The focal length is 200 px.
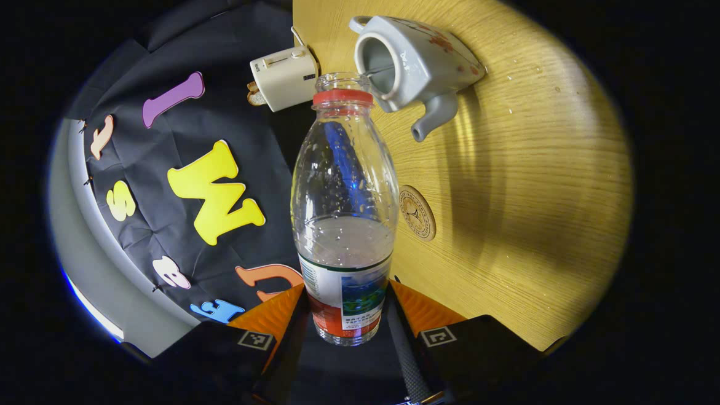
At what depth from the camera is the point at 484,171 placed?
0.482 feet

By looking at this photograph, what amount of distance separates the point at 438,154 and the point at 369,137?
136 mm

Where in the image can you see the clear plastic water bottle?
(345,211)

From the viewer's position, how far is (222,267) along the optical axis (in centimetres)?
64.5

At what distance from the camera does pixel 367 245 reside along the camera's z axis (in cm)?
9.3

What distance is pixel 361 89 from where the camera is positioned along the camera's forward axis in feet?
0.29

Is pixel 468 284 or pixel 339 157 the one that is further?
pixel 468 284

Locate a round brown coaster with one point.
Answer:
(418,212)

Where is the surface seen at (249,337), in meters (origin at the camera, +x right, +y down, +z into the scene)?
(-0.048, 0.069, 0.057)

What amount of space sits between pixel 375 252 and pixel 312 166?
0.187 feet

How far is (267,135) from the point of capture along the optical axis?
59.3 cm

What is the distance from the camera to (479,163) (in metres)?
0.15

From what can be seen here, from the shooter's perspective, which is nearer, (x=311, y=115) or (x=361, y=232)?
(x=361, y=232)

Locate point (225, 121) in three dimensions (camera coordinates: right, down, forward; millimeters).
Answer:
(-488, -345, 542)

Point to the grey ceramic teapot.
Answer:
[415, 64]

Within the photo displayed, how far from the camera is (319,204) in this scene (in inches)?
3.52

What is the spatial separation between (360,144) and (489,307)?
0.28m

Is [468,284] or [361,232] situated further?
[468,284]

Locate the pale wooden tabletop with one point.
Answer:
[528,180]

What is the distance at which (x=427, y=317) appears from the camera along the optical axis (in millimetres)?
86

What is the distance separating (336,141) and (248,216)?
0.67m
